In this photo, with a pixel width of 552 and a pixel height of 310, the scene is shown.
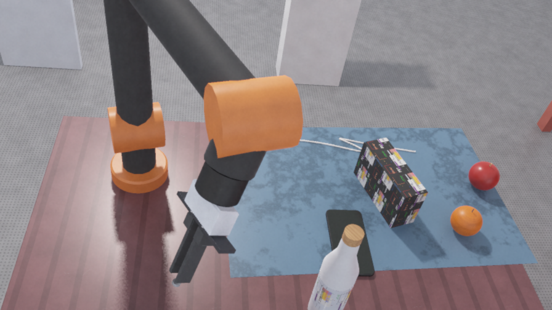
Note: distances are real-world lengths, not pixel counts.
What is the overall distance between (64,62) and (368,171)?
67.54 inches

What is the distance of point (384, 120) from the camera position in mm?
2383

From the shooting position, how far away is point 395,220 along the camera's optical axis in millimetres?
1070

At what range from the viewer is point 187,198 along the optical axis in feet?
2.224

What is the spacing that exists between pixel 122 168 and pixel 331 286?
0.498 m

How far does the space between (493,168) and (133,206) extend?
788mm

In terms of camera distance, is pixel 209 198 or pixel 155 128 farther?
pixel 155 128

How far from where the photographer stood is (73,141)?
1146mm

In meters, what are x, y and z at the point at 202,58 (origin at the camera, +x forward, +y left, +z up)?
(0.633, 0.089, 0.118)

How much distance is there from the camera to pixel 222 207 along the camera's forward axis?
63.3 cm

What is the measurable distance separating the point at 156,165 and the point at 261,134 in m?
0.546

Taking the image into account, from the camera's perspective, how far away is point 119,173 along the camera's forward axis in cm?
105.2

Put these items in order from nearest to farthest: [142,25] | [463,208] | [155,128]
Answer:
[142,25] < [155,128] < [463,208]

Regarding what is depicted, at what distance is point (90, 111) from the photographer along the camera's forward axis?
7.125ft

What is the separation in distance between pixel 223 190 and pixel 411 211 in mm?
564

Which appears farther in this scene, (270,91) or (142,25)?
(142,25)

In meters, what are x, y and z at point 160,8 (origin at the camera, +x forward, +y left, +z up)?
(0.687, 0.153, 0.194)

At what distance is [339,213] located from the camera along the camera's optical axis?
108.6 centimetres

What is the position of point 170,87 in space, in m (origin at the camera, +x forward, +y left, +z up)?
(2.354, 0.476, 0.308)

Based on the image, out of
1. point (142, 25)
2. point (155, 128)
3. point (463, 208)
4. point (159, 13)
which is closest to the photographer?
point (159, 13)

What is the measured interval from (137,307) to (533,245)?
161.6 cm

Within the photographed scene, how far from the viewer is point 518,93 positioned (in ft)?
8.811
